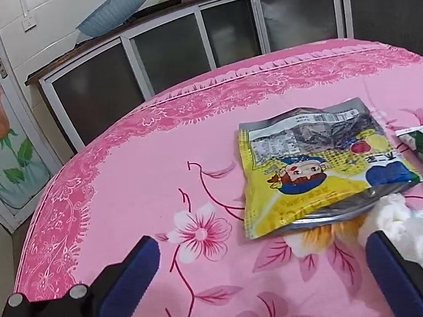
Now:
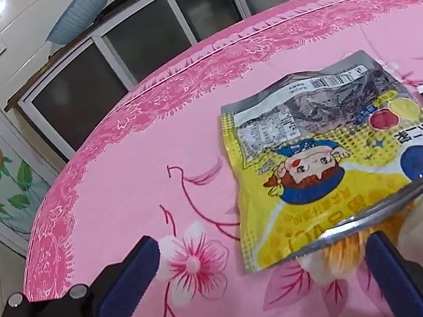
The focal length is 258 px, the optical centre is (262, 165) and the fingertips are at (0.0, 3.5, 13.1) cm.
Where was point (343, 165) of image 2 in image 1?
[326, 172]
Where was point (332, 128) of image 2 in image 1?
[323, 150]
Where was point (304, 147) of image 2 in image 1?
[301, 159]
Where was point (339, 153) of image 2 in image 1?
[325, 165]
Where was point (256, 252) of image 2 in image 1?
[256, 224]
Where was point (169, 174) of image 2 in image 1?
[188, 168]
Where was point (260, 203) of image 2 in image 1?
[263, 193]
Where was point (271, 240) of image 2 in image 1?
[268, 216]
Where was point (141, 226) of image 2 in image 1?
[161, 201]
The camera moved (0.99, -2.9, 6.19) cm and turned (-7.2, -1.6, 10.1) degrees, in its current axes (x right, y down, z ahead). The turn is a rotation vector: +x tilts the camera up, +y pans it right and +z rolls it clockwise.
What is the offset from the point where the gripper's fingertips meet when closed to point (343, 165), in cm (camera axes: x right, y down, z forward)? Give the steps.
Match in image 1: (326, 172)
Lens distortion: small
With the camera's turn undone = (326, 172) rotated by (7.2, 1.6, -10.1) degrees = (332, 127)
Disparity in y = 127 - 165 = -38 px
Pixels from centre = 127 - 165 = -38 px
Depth = (focal length * move down - pixels from centre * move ahead) / disparity = (258 * (-2.9) - (-38) * 6.19) / (-38) = (-748.2 - (-235.22)) / (-38) = -512.98 / (-38) = 13.5 cm
Right of the camera ~ 4.4 cm
Down from the camera ~ 0.0 cm
Offset = (right, down, depth) - fingertips = (4.4, 0.0, 13.5) - (0.0, 3.5, 13.1) = (4.4, -3.5, 0.4) cm
Between the fingers? no
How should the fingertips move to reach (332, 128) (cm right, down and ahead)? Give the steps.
Match in image 1: (323, 150)
Lens distortion: small
With the camera's turn undone = (323, 150) rotated by (7.2, 1.6, -10.1) degrees = (325, 106)
Disparity in y = 106 - 128 = -22 px
Pixels from centre = 106 - 165 = -59 px
Depth = (focal length * move down - pixels from centre * move ahead) / disparity = (258 * (-2.9) - (-59) * 6.19) / (-22) = (-748.2 - (-365.21)) / (-22) = -382.99 / (-22) = 17.4 cm
Right of the camera ~ 4.9 cm
Down from the camera ~ -2.6 cm
Offset = (right, down, depth) - fingertips = (4.9, -2.6, 17.4) - (0.0, 3.5, 13.1) = (4.9, -6.1, 4.3) cm
Between the fingers? no
